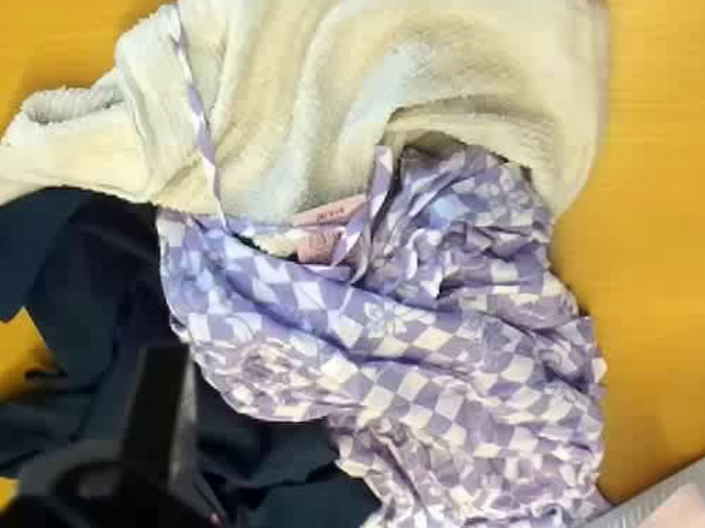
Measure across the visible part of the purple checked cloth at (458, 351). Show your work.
Actual size ≈ 20.4 cm
Opposite edges: (245, 412), (585, 316)
Apparent size = √((585 - 245)² + (412 - 316)²) = 353 px
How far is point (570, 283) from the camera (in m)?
0.603
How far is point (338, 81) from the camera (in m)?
0.524
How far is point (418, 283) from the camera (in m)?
0.535
